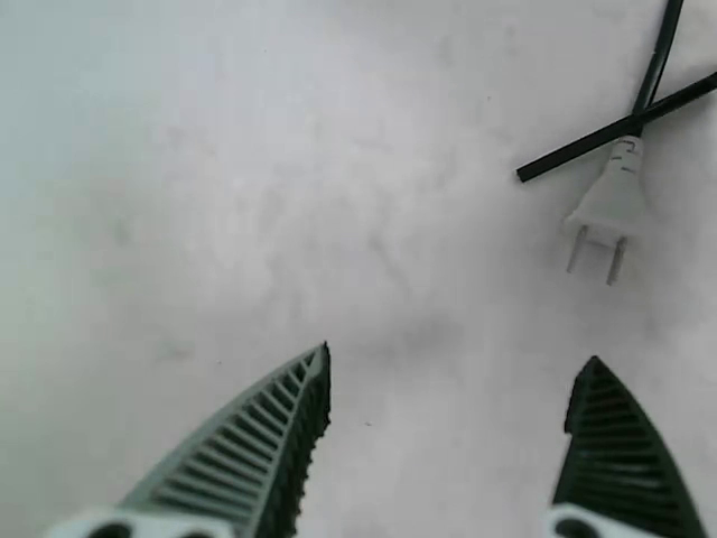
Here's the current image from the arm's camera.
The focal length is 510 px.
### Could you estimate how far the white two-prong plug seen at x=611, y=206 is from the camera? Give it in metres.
Estimated at 0.150 metres.

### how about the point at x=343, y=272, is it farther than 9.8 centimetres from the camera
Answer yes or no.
Yes.

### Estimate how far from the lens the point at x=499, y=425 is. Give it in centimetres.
Maybe 14.9 centimetres.

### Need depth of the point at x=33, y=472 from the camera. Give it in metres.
The depth is 0.164 metres.

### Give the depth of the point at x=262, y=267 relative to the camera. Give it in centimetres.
Somewhere near 16.6 centimetres.

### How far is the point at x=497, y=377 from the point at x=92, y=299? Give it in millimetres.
It's about 133 millimetres.

